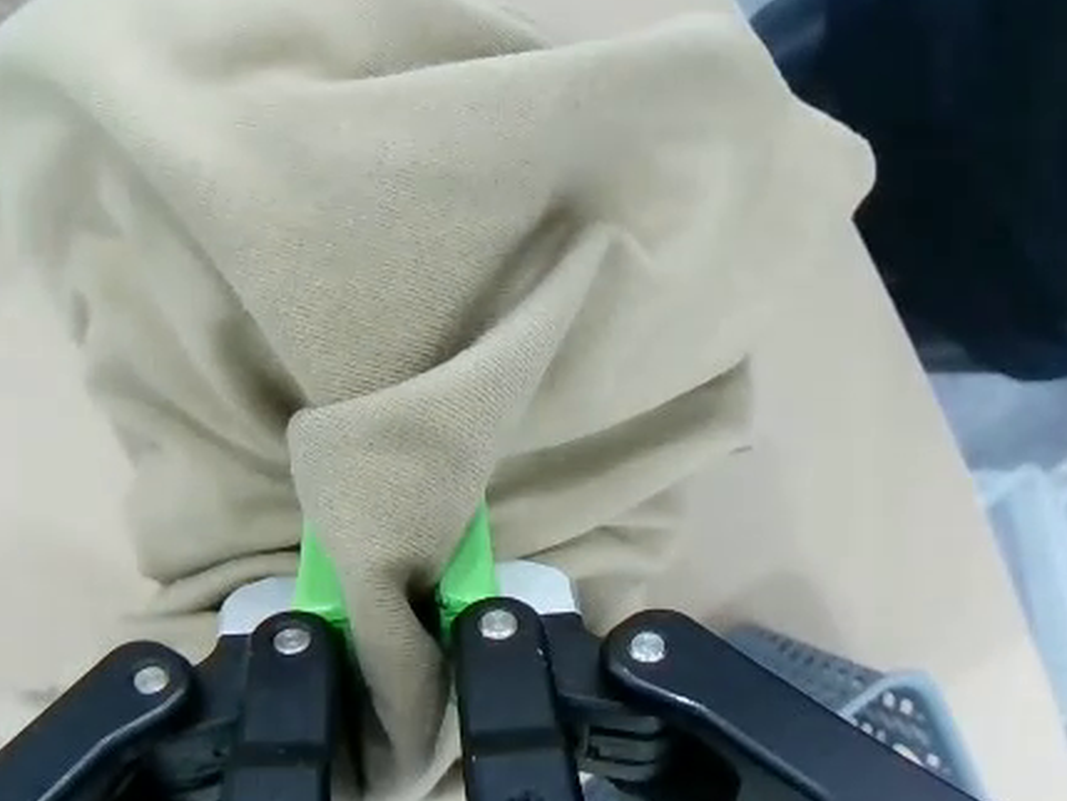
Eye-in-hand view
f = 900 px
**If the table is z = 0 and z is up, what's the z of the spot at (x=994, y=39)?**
6.0cm.

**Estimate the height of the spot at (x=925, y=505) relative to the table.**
0.0cm.

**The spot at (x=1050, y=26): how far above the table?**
9.8cm.

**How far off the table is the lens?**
39.1cm.

